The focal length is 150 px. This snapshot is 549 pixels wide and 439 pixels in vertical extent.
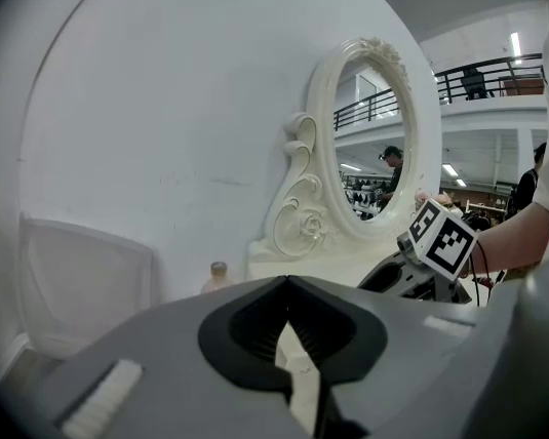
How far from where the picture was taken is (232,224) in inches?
13.02

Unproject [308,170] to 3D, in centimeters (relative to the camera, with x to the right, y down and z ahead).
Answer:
(7.1, -10.3, 31.1)

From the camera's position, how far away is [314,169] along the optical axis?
0.314 metres

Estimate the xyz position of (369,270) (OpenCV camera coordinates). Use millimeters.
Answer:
(236, 133, 342)

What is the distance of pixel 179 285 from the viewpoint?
0.322m

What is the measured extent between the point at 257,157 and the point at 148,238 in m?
0.286

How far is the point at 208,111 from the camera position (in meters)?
0.258

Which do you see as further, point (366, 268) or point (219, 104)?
point (366, 268)

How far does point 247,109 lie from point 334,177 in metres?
0.243

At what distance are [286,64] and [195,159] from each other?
1.027 feet

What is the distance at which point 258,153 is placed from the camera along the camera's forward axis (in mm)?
311

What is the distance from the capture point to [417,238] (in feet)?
0.500

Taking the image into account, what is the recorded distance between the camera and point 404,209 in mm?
468

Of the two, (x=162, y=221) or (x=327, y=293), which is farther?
(x=162, y=221)

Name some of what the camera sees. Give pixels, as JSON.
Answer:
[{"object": "carved oval mirror", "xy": [374, 147]}]

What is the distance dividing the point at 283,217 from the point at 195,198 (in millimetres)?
183

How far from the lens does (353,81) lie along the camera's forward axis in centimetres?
33.1

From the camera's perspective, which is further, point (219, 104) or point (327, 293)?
point (219, 104)
